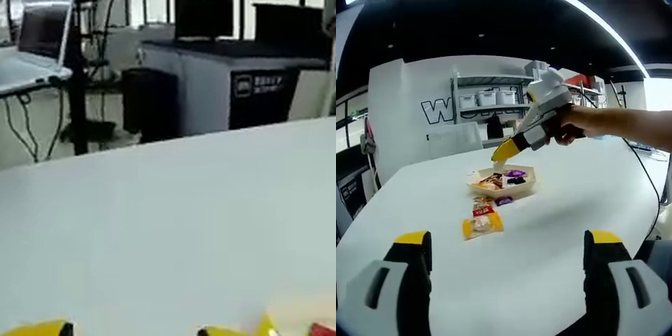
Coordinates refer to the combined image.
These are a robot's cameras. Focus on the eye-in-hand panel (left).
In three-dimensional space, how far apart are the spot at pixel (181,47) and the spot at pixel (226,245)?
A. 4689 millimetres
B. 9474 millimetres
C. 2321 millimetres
C

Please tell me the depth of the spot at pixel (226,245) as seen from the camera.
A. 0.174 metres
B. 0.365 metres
B

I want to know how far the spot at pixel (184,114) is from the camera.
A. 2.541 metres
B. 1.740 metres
A

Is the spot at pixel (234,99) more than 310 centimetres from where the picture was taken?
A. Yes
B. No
B

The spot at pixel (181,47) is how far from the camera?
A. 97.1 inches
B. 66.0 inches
A

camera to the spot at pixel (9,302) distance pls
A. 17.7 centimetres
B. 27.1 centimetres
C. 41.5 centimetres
B

